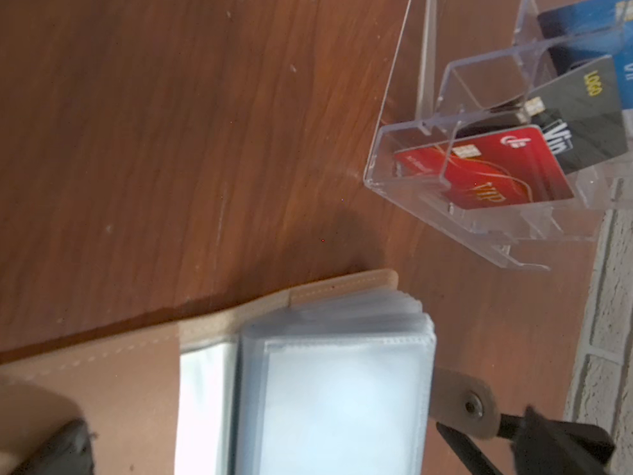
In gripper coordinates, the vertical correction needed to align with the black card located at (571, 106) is 4.3 cm up.
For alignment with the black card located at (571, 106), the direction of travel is right.
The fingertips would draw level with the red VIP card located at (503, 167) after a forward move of 9.5 cm.
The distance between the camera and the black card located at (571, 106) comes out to 15.3 cm.
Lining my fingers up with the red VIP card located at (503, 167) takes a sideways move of 7.9 cm right.
